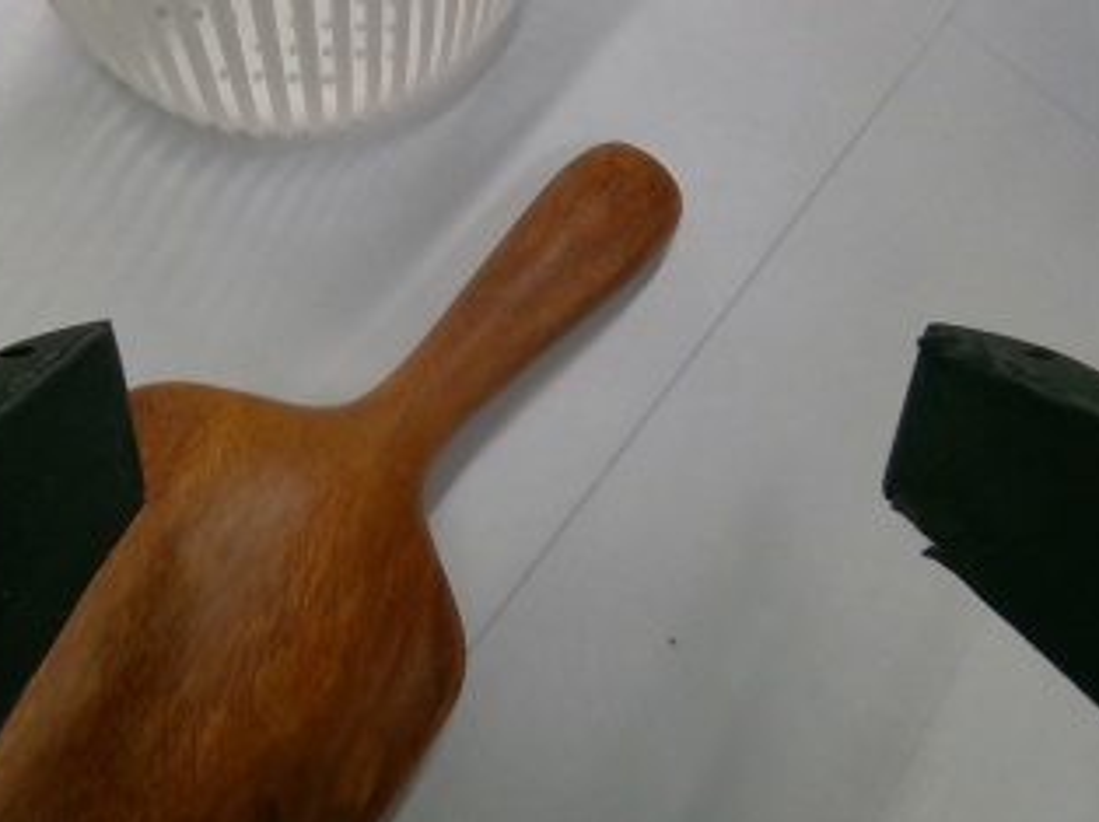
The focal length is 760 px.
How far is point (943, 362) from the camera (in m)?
0.082
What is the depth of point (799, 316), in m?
0.192
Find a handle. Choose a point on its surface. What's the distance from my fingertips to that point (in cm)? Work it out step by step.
Where the fingertips would meet: at (499, 387), depth ≈ 10.8 cm
Handle: at (596, 225), depth ≈ 16.8 cm
Ahead = object depth - fingertip depth = 16.8 - 10.8 = 6.0 cm
Right of the fingertips ≈ 2.4 cm
Down from the fingertips ≈ -3.9 cm
Straight-line distance = √(ahead² + right² + down²) = √(6.0² + 2.4² + (-3.9)²) = 7.5 cm
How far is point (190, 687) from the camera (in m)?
0.110
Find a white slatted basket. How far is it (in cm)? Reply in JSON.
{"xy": [257, 64], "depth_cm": 15.8}
